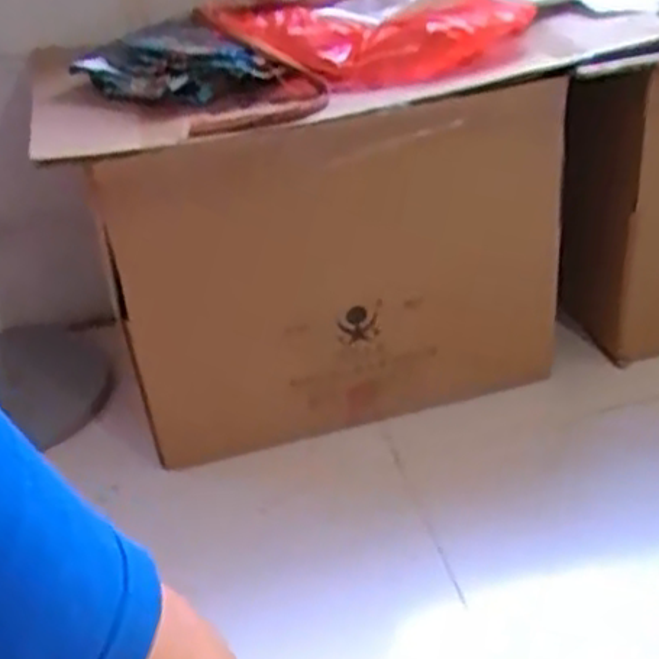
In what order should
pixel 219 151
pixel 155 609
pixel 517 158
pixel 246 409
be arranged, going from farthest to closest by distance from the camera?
pixel 246 409, pixel 517 158, pixel 219 151, pixel 155 609

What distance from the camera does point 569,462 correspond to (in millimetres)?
1658

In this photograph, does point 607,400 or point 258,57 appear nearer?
point 258,57

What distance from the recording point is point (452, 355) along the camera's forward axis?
64.23 inches

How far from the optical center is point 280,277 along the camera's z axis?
4.755 ft

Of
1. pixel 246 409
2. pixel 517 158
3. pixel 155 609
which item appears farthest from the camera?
pixel 246 409

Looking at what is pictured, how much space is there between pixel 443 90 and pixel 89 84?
552mm

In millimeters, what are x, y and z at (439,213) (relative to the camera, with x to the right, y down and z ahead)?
(174, -183, 1463)

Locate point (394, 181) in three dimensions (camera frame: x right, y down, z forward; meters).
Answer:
(0.100, -0.226, 1.416)

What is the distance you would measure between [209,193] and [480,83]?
445 mm

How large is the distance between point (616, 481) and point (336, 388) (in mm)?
524

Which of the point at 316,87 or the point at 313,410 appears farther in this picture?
the point at 313,410

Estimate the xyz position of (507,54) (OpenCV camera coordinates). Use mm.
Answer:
(301, -465, 1564)

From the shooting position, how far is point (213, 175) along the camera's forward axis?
51.86 inches

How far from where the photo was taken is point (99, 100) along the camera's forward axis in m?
1.427

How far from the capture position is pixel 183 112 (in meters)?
1.332

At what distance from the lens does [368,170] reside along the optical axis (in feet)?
4.549

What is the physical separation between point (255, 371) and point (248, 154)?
1.333ft

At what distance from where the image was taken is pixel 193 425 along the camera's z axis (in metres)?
1.628

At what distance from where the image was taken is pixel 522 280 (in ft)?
5.246

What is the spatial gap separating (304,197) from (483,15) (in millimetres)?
435

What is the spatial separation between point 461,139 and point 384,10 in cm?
25.5

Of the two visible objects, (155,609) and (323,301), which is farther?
(323,301)
